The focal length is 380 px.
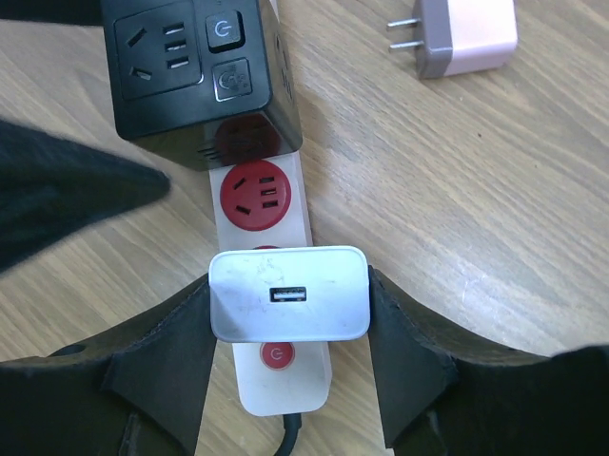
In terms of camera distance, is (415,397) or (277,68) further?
(277,68)

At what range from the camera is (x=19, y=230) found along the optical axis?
106 millimetres

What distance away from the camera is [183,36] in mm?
129

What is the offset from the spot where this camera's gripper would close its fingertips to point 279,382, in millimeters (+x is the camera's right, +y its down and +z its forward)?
(-8, 57, 39)

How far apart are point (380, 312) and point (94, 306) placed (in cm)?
19.3

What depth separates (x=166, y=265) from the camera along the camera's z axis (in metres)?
0.227

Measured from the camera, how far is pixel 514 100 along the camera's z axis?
20.3 cm

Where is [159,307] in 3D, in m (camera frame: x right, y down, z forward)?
(-0.041, 0.022, 0.106)

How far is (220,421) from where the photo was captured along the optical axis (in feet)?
0.722

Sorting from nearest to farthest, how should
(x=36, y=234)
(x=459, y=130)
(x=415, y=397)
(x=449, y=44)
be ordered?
(x=415, y=397) → (x=36, y=234) → (x=449, y=44) → (x=459, y=130)

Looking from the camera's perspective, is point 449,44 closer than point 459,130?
Yes

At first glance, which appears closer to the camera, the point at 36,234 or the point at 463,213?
the point at 36,234

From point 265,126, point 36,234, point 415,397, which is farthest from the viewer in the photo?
point 265,126

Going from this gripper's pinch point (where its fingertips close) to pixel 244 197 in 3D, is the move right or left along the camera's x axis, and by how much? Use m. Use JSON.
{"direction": "left", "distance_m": 0.026}

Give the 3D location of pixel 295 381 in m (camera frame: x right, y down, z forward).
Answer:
(-0.005, 0.076, 0.188)

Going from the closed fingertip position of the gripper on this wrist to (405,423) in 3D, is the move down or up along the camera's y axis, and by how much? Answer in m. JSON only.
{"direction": "down", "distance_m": 0.029}

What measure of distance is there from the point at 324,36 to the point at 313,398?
0.200 m

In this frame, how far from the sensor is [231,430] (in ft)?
0.719

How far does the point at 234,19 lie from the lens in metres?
0.125

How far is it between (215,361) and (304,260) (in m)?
0.125

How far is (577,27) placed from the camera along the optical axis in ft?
0.655

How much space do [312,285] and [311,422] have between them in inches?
4.85

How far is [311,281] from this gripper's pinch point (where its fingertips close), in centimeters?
2.1

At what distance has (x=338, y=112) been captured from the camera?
21.6 cm

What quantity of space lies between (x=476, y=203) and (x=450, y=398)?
0.163 m

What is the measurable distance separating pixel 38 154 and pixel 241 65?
0.221 ft

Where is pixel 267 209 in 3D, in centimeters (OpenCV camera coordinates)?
(-1.9, -1.1, 18.7)
